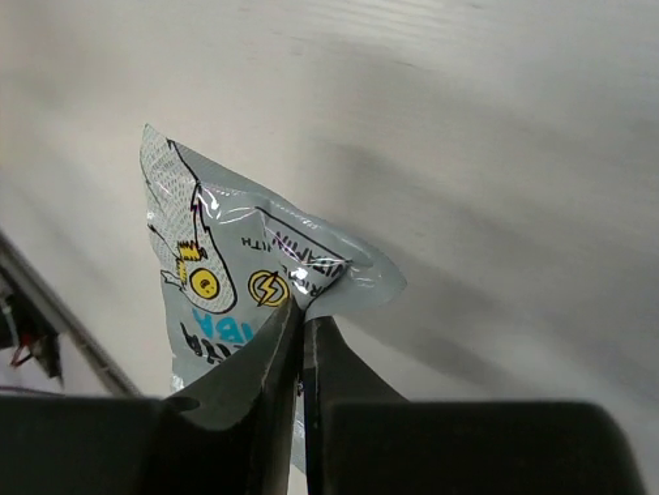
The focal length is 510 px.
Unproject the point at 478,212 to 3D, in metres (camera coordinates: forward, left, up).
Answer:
(0.170, -0.050, 0.012)

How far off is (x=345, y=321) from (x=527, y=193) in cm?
10.1

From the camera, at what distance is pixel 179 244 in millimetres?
157

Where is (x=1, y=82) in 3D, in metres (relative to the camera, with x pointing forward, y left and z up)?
(0.520, 0.337, 0.169)

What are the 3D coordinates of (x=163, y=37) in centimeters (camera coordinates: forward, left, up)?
(28.5, 9.3, 11.8)

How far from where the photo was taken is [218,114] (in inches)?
10.35

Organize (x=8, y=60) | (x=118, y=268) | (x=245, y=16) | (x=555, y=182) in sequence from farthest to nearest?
(x=8, y=60) > (x=118, y=268) > (x=245, y=16) > (x=555, y=182)

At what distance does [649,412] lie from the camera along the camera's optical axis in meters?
0.144

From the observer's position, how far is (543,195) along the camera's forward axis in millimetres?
154

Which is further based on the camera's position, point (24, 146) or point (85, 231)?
point (24, 146)

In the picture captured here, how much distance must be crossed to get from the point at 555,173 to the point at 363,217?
0.256ft

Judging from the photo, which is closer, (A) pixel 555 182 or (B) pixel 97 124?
(A) pixel 555 182

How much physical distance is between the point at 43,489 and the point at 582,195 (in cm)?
14.9

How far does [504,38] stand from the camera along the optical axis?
0.502 ft

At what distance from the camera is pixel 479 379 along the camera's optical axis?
18.3 centimetres

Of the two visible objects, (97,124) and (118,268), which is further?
(118,268)

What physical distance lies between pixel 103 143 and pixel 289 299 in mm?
294

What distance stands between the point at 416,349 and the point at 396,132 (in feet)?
0.275

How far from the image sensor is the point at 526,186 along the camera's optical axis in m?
0.157

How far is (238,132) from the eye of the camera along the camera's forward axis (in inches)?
10.01

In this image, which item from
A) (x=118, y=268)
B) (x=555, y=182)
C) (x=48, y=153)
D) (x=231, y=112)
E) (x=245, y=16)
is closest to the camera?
(x=555, y=182)

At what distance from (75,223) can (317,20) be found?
337mm

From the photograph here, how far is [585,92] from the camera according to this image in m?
0.140
